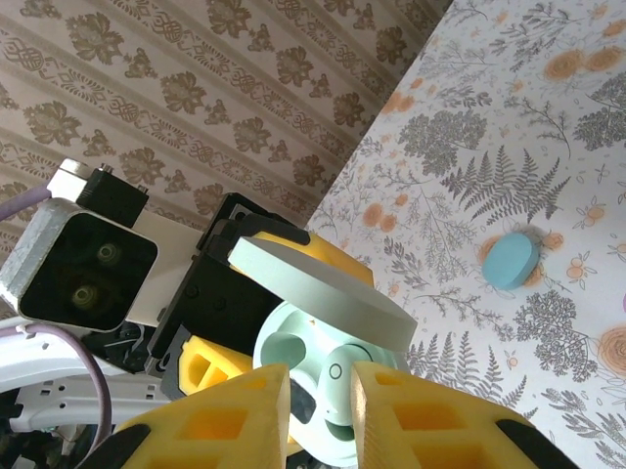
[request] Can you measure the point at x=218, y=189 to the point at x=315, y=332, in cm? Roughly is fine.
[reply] 63 centimeters
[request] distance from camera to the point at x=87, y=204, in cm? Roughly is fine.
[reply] 14 centimeters
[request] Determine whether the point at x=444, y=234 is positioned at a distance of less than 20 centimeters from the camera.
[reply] no
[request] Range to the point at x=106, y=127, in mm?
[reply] 597 millimeters
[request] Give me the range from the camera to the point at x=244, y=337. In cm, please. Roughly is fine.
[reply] 17 centimeters
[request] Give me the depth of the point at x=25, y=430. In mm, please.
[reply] 390 millimeters
